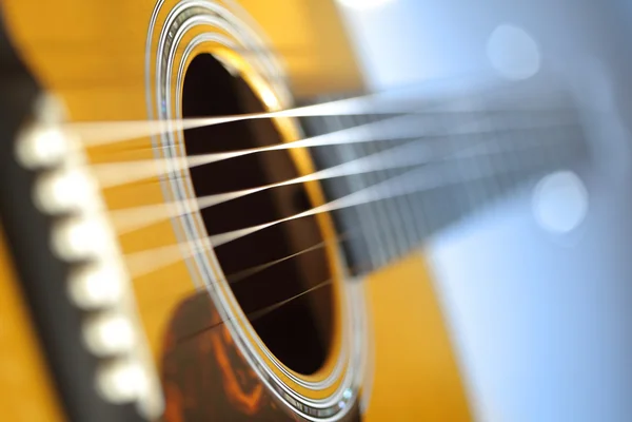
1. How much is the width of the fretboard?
6.1 centimeters
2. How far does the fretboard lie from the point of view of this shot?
55.9 centimeters
